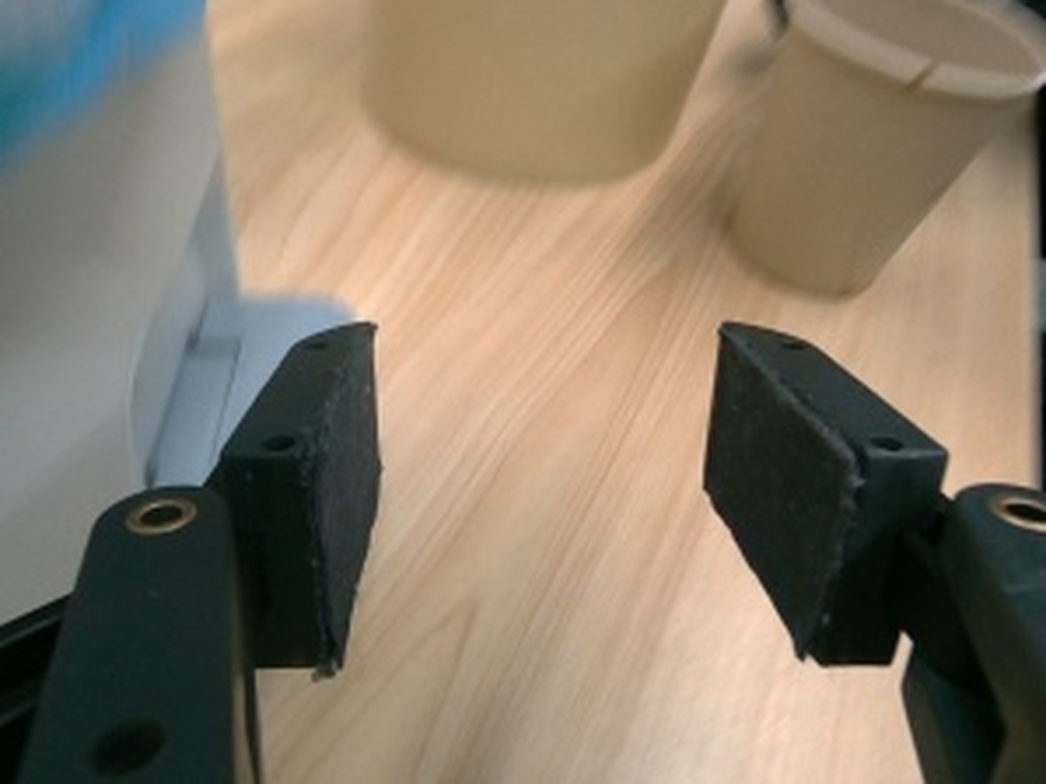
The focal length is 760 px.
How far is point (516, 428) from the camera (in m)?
0.210
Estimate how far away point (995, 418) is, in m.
0.232
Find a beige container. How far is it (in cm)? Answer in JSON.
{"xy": [911, 64], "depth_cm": 19.6}
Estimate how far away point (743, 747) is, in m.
0.160
